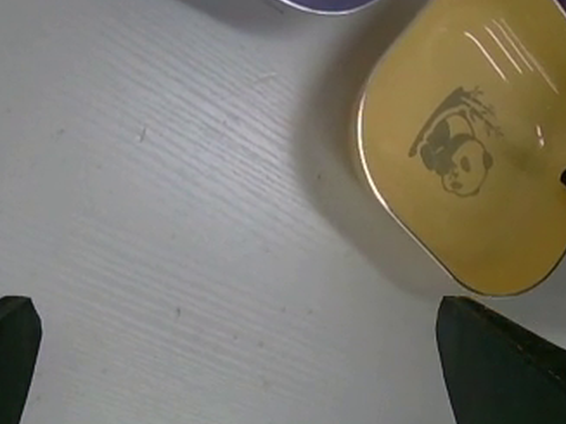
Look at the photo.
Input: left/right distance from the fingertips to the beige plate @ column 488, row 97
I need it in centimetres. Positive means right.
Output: +12.6
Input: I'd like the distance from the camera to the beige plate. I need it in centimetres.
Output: 35.5
